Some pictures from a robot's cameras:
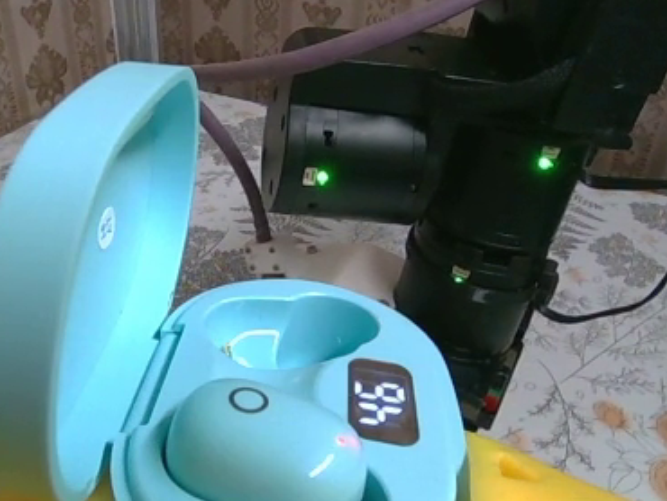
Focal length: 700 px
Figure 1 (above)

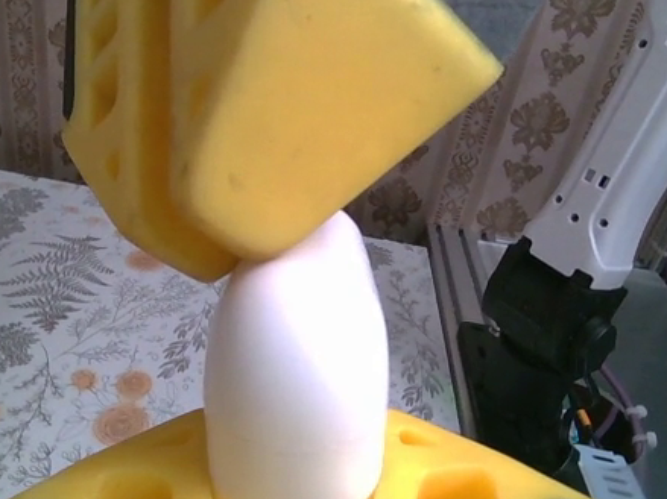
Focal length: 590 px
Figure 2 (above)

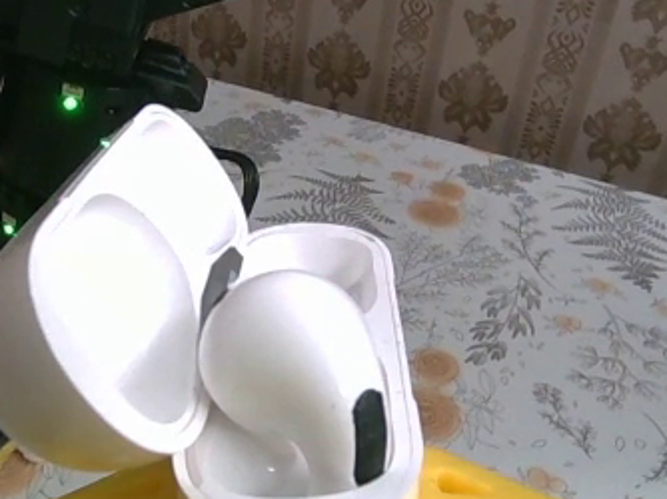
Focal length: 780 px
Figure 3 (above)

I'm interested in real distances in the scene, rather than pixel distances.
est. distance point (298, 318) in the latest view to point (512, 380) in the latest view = 0.42 m
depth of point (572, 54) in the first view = 0.23 m
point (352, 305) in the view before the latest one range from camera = 0.07 m
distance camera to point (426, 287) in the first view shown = 0.30 m
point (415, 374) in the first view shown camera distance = 0.09 m
